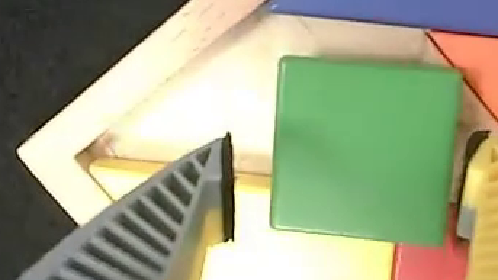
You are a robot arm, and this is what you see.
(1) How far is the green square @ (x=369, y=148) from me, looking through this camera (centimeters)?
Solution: 12.9 cm
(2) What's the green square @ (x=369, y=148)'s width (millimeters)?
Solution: 35 mm
